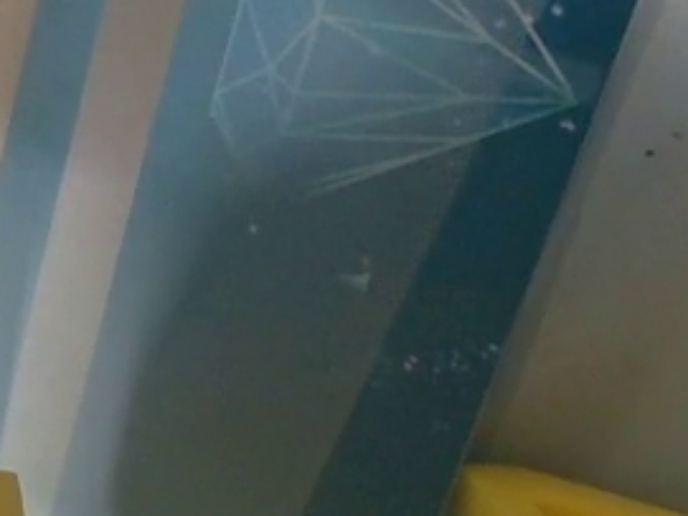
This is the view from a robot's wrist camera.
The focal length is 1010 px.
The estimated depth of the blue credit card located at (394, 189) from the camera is 9 cm.
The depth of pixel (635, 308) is 9 cm.
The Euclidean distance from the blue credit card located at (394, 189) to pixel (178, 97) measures 2 cm.
